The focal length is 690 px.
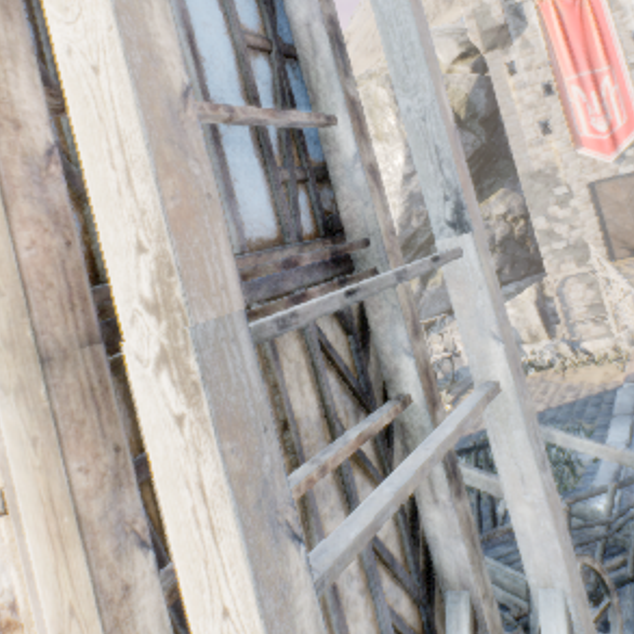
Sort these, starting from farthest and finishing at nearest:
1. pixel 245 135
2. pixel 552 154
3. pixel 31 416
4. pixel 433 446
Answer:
pixel 552 154 → pixel 245 135 → pixel 433 446 → pixel 31 416

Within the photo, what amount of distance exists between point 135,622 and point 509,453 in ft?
8.90

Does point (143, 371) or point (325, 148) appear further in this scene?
point (325, 148)

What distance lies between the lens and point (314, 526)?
3908 millimetres

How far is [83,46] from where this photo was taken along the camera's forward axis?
1.89 m

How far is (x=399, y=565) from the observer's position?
464 centimetres

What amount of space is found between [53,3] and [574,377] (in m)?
15.1

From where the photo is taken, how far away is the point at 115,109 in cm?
188

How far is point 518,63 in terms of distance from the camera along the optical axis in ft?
109

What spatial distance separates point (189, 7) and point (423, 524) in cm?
359

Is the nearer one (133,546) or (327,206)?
(133,546)

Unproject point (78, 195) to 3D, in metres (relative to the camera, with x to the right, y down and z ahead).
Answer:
(-0.99, -0.52, 2.87)

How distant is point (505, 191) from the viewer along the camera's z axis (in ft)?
118

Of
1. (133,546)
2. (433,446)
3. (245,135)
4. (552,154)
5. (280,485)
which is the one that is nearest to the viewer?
(280,485)

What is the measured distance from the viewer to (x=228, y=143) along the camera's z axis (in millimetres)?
3878

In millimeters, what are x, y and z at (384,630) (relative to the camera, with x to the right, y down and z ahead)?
(395, 1771, 4370)

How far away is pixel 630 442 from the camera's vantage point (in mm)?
10668

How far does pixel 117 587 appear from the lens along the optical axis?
7.64 ft

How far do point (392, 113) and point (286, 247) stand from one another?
1350 inches

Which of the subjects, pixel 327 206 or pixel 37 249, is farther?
pixel 327 206

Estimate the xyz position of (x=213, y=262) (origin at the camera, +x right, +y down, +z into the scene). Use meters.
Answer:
(-0.30, -0.17, 2.00)

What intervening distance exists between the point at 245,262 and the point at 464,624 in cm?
270

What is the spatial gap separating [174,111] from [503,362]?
117 inches
